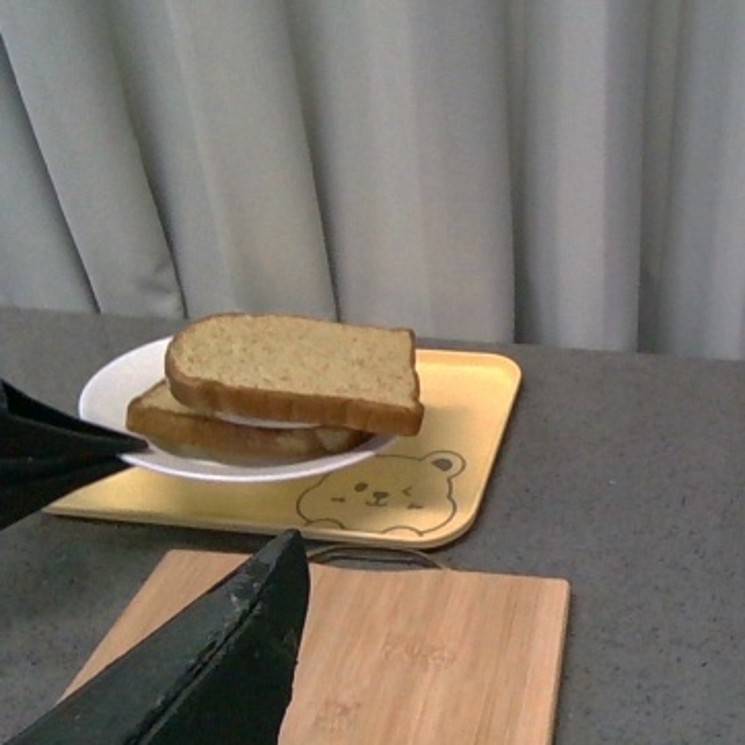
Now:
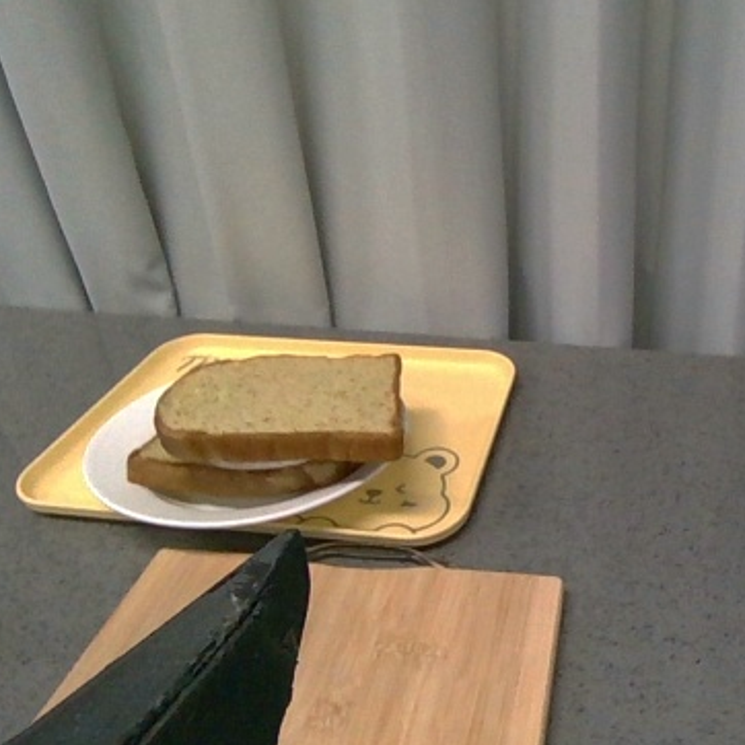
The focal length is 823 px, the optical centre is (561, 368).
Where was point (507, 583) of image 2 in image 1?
[514, 586]
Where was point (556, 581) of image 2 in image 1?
[563, 584]
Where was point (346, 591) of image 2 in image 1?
[354, 593]
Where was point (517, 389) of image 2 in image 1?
[523, 393]
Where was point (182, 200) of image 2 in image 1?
[189, 203]
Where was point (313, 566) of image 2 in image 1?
[318, 568]
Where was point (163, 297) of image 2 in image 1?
[170, 299]
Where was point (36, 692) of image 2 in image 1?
[45, 693]
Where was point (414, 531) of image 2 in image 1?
[421, 534]
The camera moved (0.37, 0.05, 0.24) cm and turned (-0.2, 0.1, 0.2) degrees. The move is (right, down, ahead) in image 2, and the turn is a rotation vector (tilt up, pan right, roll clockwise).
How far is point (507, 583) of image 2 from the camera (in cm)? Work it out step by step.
In image 1: (514, 586)
Lens distortion: small
With the camera's turn undone = (514, 586) rotated by (0.2, -0.1, -0.2) degrees = (513, 583)
Disparity in x = 513 − 507 = 6 px, too small to triangulate
Estimated depth ≈ 45.3 cm
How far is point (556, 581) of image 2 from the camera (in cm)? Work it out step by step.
In image 1: (563, 584)
Lens distortion: small
With the camera's turn undone = (563, 584) rotated by (0.2, -0.1, -0.2) degrees = (562, 581)
Disparity in x = 562 − 556 = 6 px, too small to triangulate
Estimated depth ≈ 45.6 cm
